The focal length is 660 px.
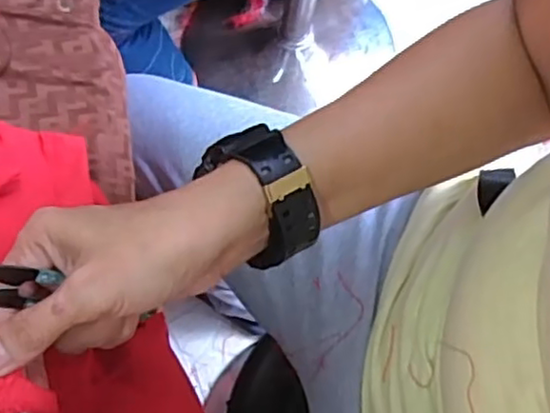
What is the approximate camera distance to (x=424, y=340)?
40.8 centimetres

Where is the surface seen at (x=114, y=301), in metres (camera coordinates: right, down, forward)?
(-0.069, 0.041, 0.274)

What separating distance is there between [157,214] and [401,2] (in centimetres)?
109.9

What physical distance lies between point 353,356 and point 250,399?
13.8cm

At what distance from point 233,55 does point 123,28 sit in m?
0.439

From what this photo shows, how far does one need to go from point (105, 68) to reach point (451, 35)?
23.0 centimetres

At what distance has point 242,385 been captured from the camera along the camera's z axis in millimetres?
574

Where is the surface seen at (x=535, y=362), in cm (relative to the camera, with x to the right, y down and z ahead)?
(12.1, 7.4, 31.8)

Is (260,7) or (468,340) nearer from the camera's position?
(468,340)

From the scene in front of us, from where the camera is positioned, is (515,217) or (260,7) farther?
(260,7)

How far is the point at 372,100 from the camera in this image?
34.3 cm

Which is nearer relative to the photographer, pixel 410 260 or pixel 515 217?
pixel 515 217

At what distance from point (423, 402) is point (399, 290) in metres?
0.087

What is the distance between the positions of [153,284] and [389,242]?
261 mm

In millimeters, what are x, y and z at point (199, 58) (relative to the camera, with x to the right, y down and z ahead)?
(-136, -260, 1177)

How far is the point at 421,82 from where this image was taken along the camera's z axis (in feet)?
1.147

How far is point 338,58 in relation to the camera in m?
1.175

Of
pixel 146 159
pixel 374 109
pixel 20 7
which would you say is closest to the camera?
pixel 374 109

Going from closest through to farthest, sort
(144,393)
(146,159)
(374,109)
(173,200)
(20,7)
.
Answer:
1. (173,200)
2. (374,109)
3. (144,393)
4. (20,7)
5. (146,159)

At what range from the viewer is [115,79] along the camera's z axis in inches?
18.16

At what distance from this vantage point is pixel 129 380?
370 millimetres

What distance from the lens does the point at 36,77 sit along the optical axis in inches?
17.47

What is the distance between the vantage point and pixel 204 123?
1.886 feet
